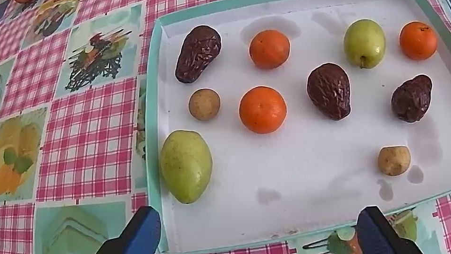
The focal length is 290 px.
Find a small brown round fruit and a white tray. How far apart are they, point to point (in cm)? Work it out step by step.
Small brown round fruit: pixel (204, 105), depth ≈ 23.0 cm
White tray: pixel (309, 175), depth ≈ 21.8 cm
Gap in the image plane ≈ 9.9 cm
Depth gap = 23.0 − 21.8 = 1.2 cm
Straight-line distance = √(gap in the image plane² + depth gap²) = √(9.9² + 1.2²) = 10.0 cm
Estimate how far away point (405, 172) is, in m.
0.210
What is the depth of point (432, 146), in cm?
21.5
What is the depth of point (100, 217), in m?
0.220
